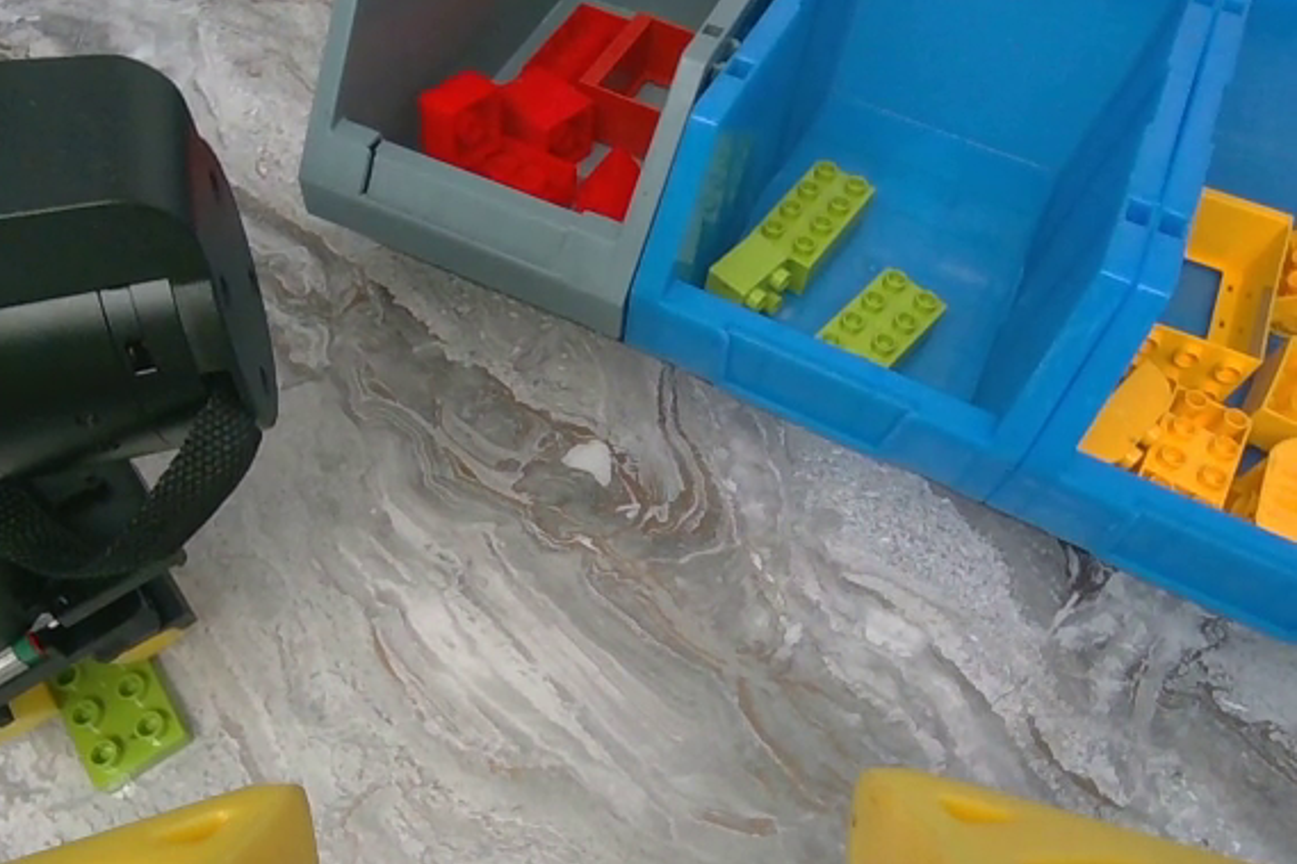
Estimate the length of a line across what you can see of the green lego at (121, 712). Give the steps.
True span ~ 3.3 cm
Endpoints: (71, 737), (165, 692)
Apparent span = sqrt((165 - 71)**2 + (737 - 692)**2) = 104 px
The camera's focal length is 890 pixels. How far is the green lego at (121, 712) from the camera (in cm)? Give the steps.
Distance from the camera = focal length * true span / apparent span = 890 * 3.3 / 104 = 28.2 cm
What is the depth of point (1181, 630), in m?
0.335
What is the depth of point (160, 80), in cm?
14.8
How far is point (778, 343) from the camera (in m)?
0.327
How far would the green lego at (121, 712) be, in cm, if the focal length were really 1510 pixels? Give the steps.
Distance from the camera = focal length * true span / apparent span = 1510 * 3.3 / 104 = 47.9 cm
